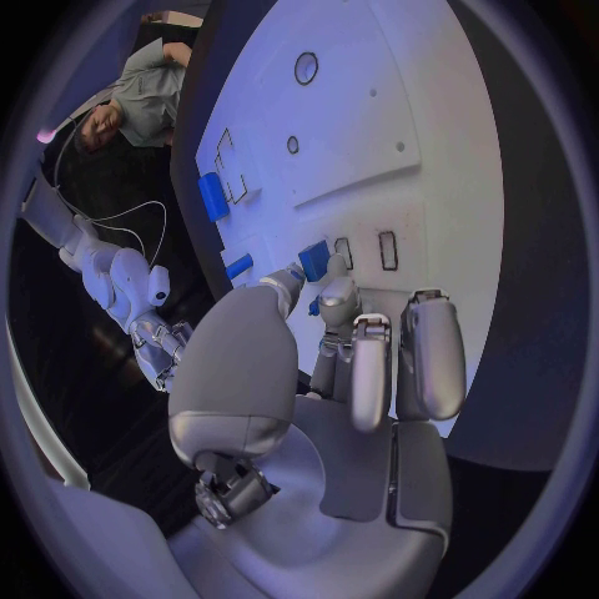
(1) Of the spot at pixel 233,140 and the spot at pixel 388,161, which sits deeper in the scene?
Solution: spot at pixel 233,140
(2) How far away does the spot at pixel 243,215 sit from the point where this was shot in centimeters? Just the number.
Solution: 21.9
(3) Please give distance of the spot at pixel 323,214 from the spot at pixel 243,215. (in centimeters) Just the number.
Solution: 13.4
